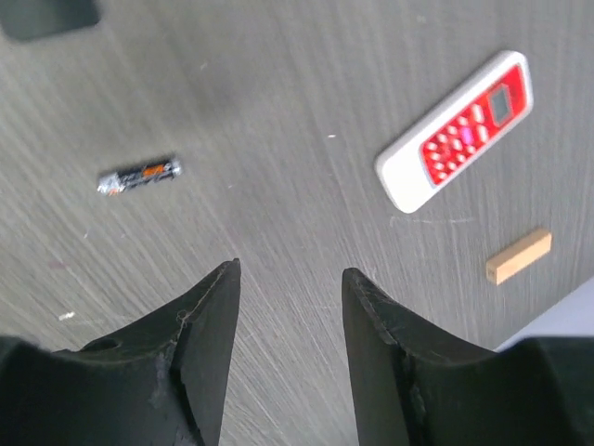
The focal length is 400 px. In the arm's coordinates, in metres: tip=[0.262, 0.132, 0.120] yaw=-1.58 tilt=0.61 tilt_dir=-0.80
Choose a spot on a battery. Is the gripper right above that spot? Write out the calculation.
Battery: pixel (162, 169)
Where the gripper would land: (211, 177)
Offset right in the image ≈ -0.027 m
Offset up in the image ≈ 0.010 m
Image right, in the arm's axes = (cos(yaw), sin(yaw)) = (cos(-1.58), sin(-1.58)) = (-0.009, -1.000)
Image up, in the arm's axes = (-sin(yaw), cos(yaw)) = (1.000, -0.009)
Move = offset right · image right + offset up · image up = -0.027 · (-0.009, -1.000) + 0.010 · (1.000, -0.009) = (0.010, 0.027) m
Goal = tip + move = (0.262, 0.132) + (0.010, 0.027) = (0.272, 0.159) m
Length of the move = √(0.010² + 0.027²) = 0.029 m
Lined up (within 0.02 m)? 0.029 ≥ 0.02, so no
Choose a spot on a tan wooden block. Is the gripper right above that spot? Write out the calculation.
Tan wooden block: pixel (531, 246)
Where the gripper would land: (211, 177)
Offset right in the image ≈ 0.315 m
Offset up in the image ≈ -0.119 m
Image right, in the arm's axes = (cos(yaw), sin(yaw)) = (cos(-1.58), sin(-1.58)) = (-0.009, -1.000)
Image up, in the arm's axes = (-sin(yaw), cos(yaw)) = (1.000, -0.009)
Move = offset right · image right + offset up · image up = 0.315 · (-0.009, -1.000) + (-0.119) · (1.000, -0.009) = (-0.122, -0.314) m
Goal = tip + move = (0.262, 0.132) + (-0.122, -0.314) = (0.140, -0.182) m
Length of the move = √((-0.122)² + (-0.314)²) = 0.337 m
Lined up (within 0.02 m)? 0.337 ≥ 0.02, so no
